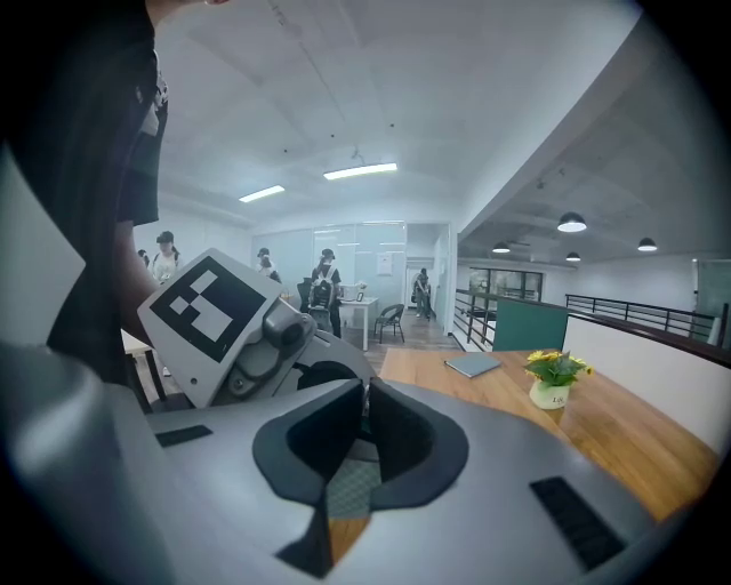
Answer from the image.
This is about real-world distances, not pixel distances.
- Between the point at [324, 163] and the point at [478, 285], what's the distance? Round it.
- 4.8 m
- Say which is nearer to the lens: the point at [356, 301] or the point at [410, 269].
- the point at [356, 301]
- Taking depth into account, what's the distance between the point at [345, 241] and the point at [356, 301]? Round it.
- 1.5 m
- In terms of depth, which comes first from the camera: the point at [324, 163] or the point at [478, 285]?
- the point at [324, 163]
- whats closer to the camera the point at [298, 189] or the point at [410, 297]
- the point at [298, 189]
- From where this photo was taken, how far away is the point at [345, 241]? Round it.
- 3.7 m
